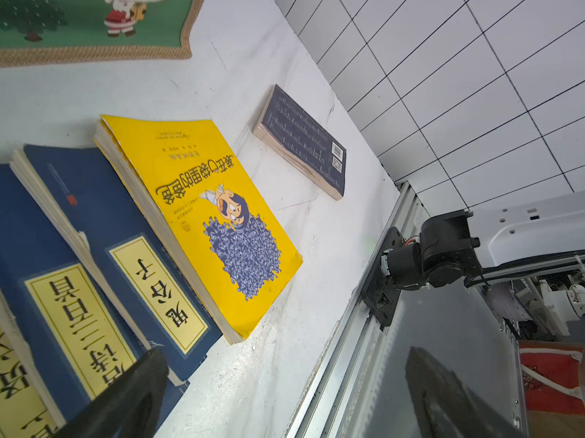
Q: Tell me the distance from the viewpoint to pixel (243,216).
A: 271 mm
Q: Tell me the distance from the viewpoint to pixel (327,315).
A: 342 mm
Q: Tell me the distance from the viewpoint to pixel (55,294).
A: 145 mm
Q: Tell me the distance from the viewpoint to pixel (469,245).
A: 342 mm
